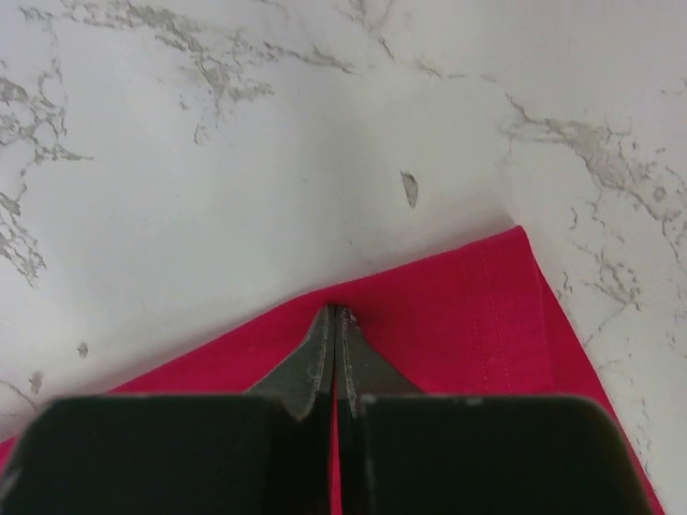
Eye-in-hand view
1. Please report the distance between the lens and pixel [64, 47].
roughly 5.8 in
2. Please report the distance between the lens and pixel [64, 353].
roughly 6.5 in
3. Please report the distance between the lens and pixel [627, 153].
roughly 5.4 in
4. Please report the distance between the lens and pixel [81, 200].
roughly 6.1 in
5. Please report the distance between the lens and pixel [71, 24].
roughly 5.7 in
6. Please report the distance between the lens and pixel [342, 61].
roughly 5.5 in
